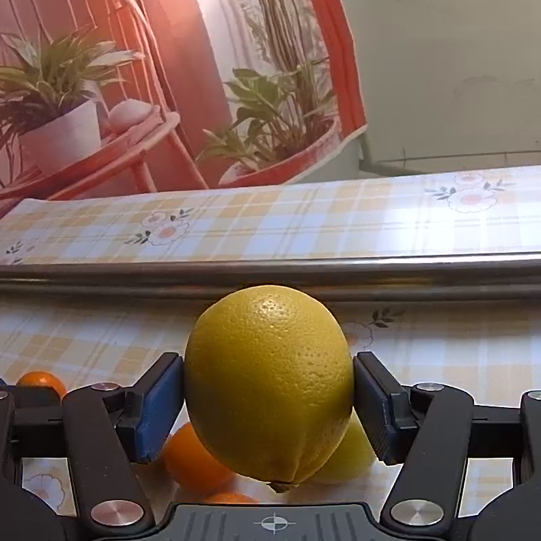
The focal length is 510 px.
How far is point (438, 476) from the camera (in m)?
0.064
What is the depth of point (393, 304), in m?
0.307
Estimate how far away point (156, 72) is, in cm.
84.9
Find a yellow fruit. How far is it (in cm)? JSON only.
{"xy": [266, 353], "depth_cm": 12.2}
